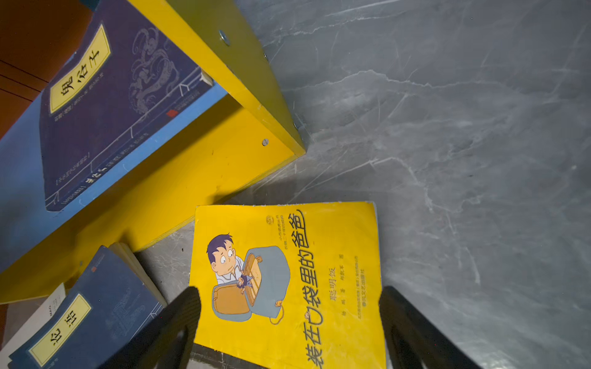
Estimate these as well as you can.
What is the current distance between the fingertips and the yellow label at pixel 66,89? 26 cm
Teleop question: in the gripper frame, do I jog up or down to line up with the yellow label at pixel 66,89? up
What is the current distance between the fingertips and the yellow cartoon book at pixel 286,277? 11 cm
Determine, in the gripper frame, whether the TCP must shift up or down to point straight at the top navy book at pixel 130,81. up
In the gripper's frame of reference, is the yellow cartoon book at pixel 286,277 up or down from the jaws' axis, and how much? 8 cm down
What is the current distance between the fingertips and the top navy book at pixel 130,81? 17 cm
